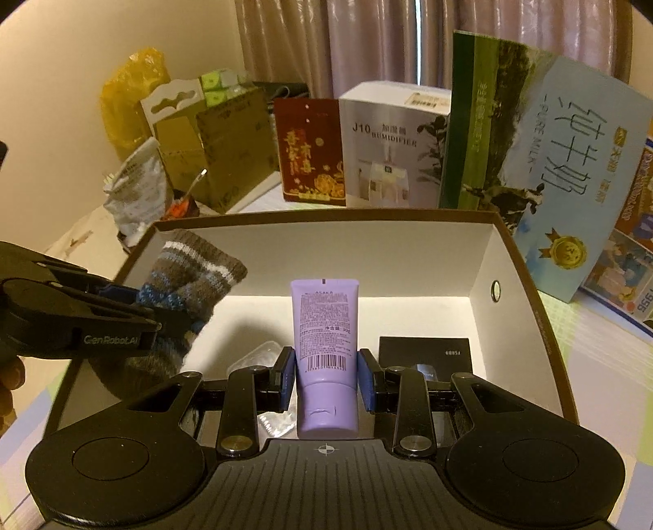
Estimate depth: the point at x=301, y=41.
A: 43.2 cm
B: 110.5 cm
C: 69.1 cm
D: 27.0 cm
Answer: B
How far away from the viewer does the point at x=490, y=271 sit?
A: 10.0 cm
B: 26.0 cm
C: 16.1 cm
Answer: B
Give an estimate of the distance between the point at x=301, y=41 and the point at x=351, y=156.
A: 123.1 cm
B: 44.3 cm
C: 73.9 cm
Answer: A
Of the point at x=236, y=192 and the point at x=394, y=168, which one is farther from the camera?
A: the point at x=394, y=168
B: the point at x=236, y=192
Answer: B
